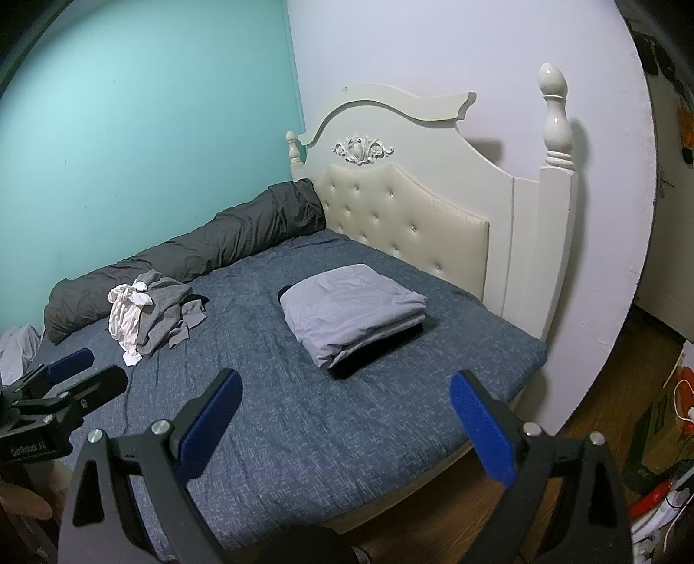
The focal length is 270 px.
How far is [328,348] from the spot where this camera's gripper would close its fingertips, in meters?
0.378

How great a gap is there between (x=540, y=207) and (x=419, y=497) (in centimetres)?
89.0

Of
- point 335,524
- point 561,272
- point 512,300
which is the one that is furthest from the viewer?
point 512,300

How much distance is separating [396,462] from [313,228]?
1.135 m

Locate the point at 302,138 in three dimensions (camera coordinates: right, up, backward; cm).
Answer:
(-22.3, 80.5, -117.1)

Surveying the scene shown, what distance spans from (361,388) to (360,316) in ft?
0.469

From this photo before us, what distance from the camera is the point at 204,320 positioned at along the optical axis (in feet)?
2.767

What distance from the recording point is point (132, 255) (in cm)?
116.4

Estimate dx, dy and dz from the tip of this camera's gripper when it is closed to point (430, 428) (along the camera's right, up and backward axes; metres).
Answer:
(0.138, -0.183, -0.261)

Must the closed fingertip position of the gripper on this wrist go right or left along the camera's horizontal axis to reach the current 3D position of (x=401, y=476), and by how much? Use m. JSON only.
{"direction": "right", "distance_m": 0.084}

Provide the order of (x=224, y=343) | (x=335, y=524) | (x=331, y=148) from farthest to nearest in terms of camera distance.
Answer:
1. (x=331, y=148)
2. (x=224, y=343)
3. (x=335, y=524)

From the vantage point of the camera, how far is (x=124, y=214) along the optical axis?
105.9cm

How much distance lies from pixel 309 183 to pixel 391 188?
0.659 meters

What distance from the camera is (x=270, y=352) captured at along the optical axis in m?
0.658

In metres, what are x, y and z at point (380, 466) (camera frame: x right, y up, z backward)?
(0.052, -0.264, -0.354)

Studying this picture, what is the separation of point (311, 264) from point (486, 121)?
31.43 inches

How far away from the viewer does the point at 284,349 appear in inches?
26.03

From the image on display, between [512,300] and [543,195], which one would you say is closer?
[543,195]

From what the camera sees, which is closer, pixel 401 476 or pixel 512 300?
pixel 401 476

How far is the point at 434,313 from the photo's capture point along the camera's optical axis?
2.063ft

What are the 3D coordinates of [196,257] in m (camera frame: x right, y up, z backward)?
(-0.723, 0.189, -1.127)

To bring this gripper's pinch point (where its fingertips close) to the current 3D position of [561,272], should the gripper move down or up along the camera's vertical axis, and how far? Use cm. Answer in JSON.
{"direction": "up", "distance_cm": 8.7}

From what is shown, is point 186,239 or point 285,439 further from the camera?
point 186,239

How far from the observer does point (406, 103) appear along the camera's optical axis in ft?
1.829

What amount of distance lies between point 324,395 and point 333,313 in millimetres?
177

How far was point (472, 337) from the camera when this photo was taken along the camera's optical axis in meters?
0.527

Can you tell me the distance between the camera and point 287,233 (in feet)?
4.174
